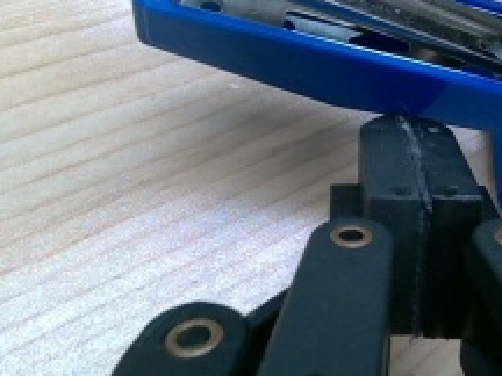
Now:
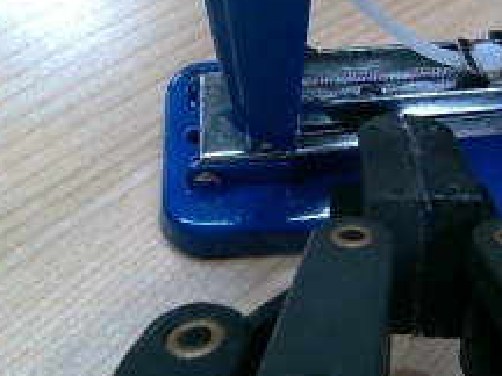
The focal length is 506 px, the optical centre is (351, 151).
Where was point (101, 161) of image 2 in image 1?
hidden
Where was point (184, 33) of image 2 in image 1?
hidden
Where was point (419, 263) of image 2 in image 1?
on the gripper
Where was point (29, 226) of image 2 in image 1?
hidden
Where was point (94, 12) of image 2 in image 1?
out of view
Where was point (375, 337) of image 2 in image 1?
on the gripper
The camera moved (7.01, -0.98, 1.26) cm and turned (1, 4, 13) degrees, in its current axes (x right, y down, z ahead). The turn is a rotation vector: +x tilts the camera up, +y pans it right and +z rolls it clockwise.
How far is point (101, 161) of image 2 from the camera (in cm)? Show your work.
Same point in image 1: hidden, so can't triangulate
Estimated depth ~ 12.0 cm
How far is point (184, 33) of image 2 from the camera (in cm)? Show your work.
Same point in image 1: hidden, so can't triangulate
Estimated depth ~ 14.7 cm
